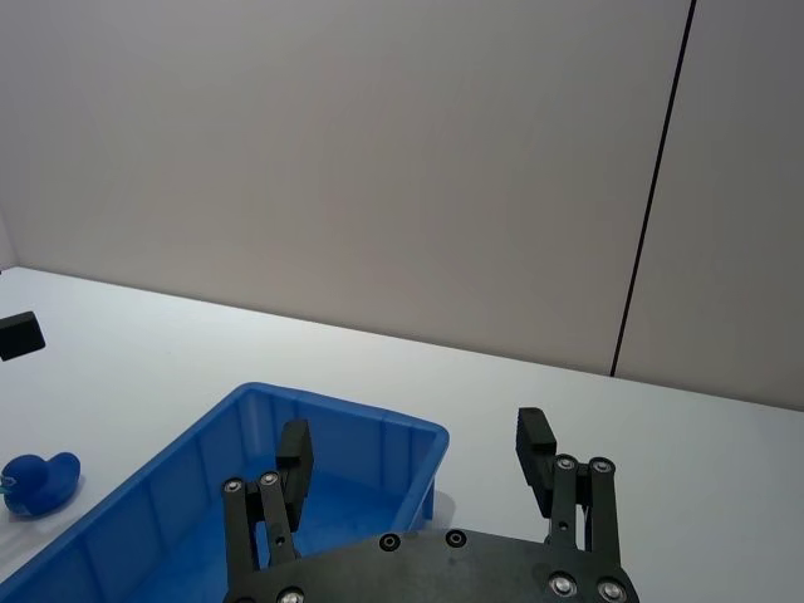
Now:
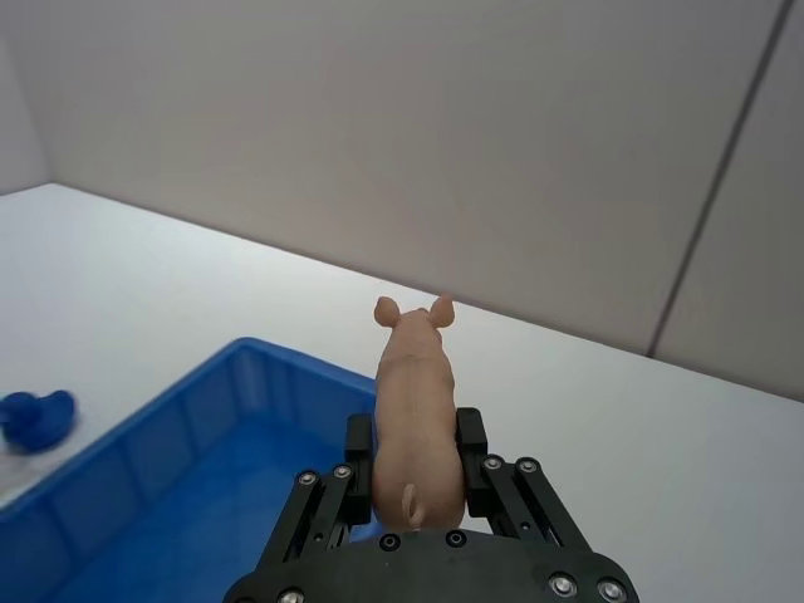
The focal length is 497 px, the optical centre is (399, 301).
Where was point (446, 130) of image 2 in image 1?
[412, 190]
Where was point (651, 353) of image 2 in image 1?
[612, 373]
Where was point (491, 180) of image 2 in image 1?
[455, 231]
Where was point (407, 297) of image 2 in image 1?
[386, 344]
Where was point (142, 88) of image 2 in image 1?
[119, 170]
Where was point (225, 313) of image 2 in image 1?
[214, 372]
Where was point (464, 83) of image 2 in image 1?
[424, 150]
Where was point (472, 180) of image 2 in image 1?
[438, 232]
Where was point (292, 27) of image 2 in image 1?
[266, 110]
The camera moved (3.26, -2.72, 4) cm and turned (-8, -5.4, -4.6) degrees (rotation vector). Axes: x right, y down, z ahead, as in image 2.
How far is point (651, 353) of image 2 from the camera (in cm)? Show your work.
Same point in image 1: (612, 373)
Lens distortion: small
With the camera's turn undone = (612, 373) rotated by (8, 5.4, 4.6) degrees = (663, 324)
Disparity in y = 324 − 353 = -29 px
Pixels from centre = 324 − 301 = 23 px
Depth = (focal length × move down − pixels from centre × move ahead) / disparity = (497 × (-2.72) − 23 × 4) / (-29) = (-1351.84 − 92) / (-29) = -1443.84 / (-29) = 49.8 cm
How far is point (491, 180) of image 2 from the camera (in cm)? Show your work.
Same point in image 1: (455, 231)
Lens distortion: small
With the camera's turn undone = (455, 231) rotated by (8, 5.4, 4.6) degrees = (514, 164)
Disparity in x = 514 − 491 = 23 px
Pixels from centre = 514 − 399 = 115 px
Depth = (focal length × move right − pixels from centre × move ahead) / disparity = (497 × 3.26 − 115 × 4) / 23 = (1620.22 − 460) / 23 = 1160.22 / 23 = 50.4 cm
